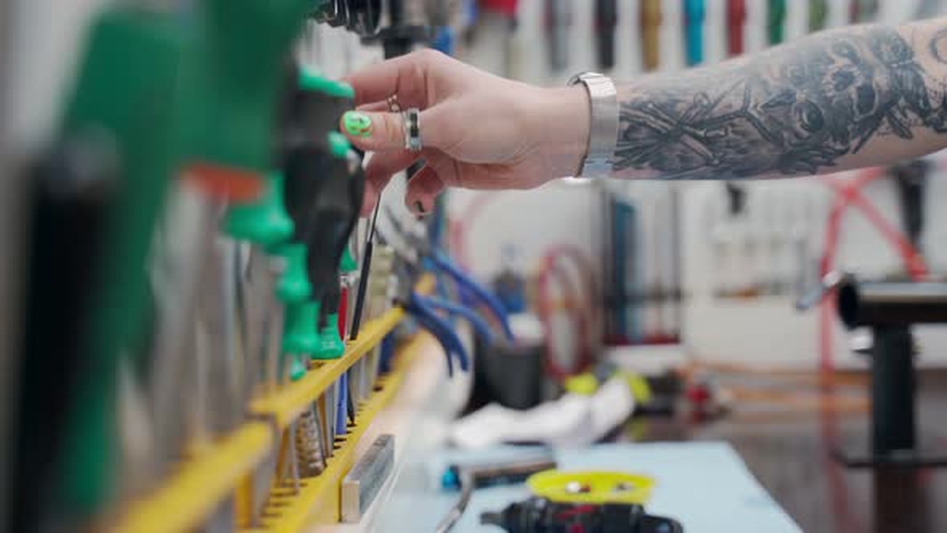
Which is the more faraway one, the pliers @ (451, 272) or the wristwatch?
pliers
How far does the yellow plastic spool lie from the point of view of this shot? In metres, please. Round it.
0.89
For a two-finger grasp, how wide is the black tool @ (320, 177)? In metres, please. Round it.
0.03
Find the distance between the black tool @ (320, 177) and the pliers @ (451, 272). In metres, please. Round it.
0.48
